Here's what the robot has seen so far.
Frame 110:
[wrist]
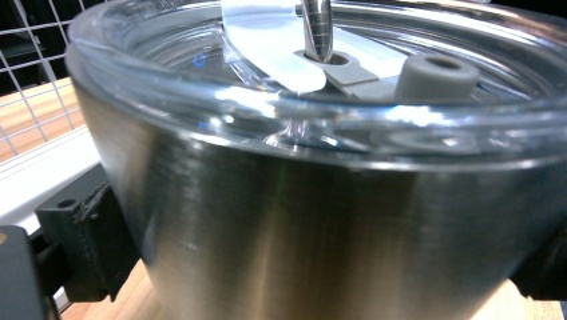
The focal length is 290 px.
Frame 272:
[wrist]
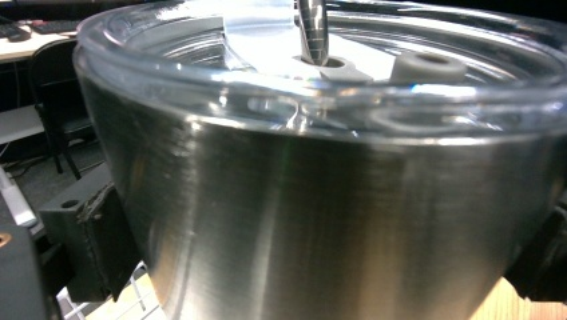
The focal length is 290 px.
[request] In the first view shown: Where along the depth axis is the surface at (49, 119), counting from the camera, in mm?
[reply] 330 millimetres.
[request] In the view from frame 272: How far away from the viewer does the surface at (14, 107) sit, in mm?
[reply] 1532 millimetres.
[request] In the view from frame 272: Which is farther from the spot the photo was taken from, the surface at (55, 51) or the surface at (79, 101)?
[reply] The surface at (79, 101).
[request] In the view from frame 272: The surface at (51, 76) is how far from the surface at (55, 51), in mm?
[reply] 108 millimetres.
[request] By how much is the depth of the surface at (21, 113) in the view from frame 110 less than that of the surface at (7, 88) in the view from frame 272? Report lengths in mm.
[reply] 1143 millimetres.
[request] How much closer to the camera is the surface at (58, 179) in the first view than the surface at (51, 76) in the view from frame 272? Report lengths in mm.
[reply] 858 millimetres.
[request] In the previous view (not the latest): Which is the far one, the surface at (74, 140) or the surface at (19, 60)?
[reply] The surface at (19, 60).
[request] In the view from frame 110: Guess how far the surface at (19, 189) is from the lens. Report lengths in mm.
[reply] 215 millimetres.
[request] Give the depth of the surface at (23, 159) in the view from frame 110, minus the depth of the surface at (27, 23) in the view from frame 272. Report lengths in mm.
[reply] -1079 millimetres.
